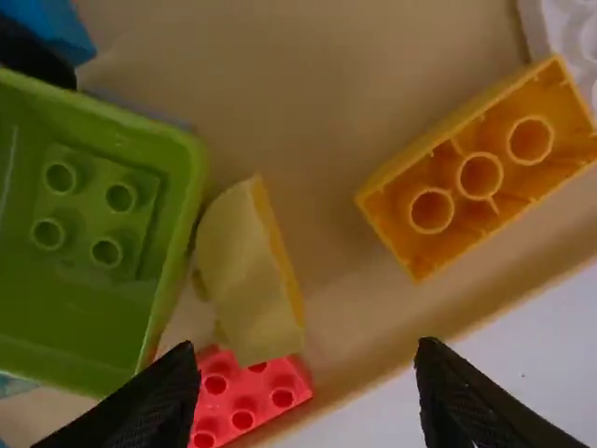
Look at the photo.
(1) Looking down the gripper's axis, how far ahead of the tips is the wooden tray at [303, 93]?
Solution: 53 mm
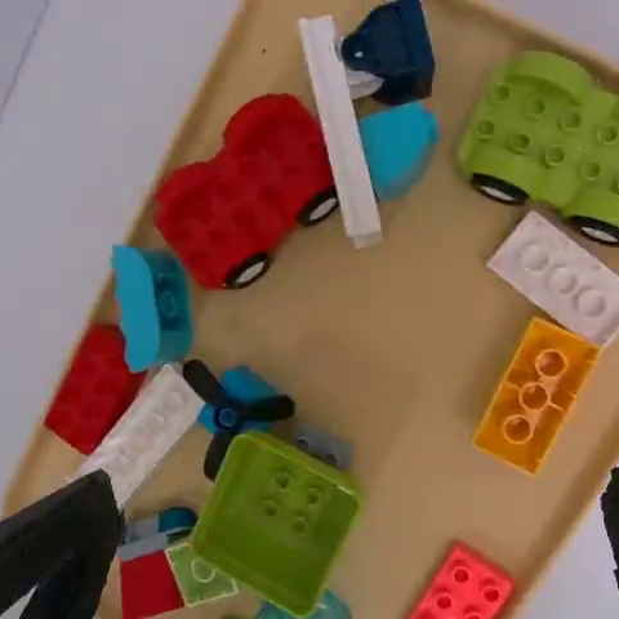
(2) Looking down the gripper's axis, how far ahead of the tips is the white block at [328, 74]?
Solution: 171 mm
